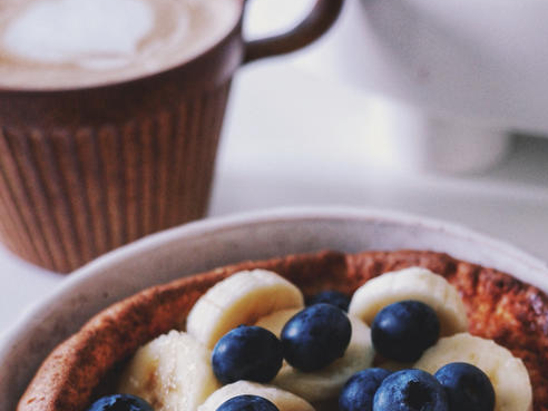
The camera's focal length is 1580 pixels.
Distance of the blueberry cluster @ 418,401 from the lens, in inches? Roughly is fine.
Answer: 14
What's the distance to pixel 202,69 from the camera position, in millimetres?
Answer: 464
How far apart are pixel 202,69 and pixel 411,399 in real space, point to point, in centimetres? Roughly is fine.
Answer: 15
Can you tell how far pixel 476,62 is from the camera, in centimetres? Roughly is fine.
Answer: 48
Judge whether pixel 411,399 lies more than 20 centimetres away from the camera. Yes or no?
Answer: Yes.
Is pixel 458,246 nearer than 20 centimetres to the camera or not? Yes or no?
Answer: No.
